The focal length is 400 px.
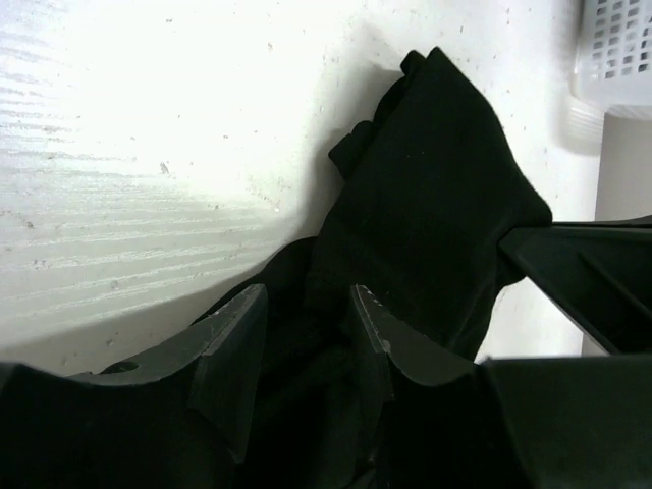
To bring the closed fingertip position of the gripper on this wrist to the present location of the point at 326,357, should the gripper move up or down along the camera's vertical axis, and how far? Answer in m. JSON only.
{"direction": "down", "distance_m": 0.029}

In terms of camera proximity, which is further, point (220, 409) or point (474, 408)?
point (220, 409)

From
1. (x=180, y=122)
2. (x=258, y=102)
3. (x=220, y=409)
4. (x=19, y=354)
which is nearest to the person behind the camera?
(x=220, y=409)

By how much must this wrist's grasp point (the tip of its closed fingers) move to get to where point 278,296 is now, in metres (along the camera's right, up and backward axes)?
(-0.012, -0.003, -0.020)

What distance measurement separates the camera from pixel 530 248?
18.5 cm

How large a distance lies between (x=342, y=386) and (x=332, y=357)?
0.01 metres

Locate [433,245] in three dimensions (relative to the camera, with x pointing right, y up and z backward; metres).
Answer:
(0.053, 0.002, -0.184)

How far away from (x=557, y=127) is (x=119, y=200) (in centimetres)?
43.5

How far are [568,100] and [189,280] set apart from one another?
0.46 metres

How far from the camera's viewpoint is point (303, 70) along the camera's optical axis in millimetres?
172

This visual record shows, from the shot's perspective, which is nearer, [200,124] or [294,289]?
[200,124]

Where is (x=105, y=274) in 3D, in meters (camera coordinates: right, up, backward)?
(-0.068, -0.008, -0.127)

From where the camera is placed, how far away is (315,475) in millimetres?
161

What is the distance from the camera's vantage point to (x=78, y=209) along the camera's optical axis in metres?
0.12

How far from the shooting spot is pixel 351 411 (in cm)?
17.2

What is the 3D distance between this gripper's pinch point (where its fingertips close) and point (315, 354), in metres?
0.04

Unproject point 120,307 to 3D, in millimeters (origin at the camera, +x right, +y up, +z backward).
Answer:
(-66, -19, -131)

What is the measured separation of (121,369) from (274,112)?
12.2 centimetres

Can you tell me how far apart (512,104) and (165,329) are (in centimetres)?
32.1

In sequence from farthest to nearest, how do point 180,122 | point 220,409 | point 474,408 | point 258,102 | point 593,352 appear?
point 593,352 > point 258,102 > point 180,122 > point 220,409 > point 474,408

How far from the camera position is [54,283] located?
11.7 cm

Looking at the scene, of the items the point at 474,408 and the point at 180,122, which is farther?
the point at 180,122

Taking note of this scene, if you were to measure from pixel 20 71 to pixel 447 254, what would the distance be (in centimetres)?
16.8

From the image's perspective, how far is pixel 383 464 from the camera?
82 millimetres

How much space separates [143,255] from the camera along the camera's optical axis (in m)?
0.13

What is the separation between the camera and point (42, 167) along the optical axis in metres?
0.11

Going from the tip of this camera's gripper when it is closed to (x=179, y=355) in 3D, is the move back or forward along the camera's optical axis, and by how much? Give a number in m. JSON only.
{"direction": "back", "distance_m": 0.067}
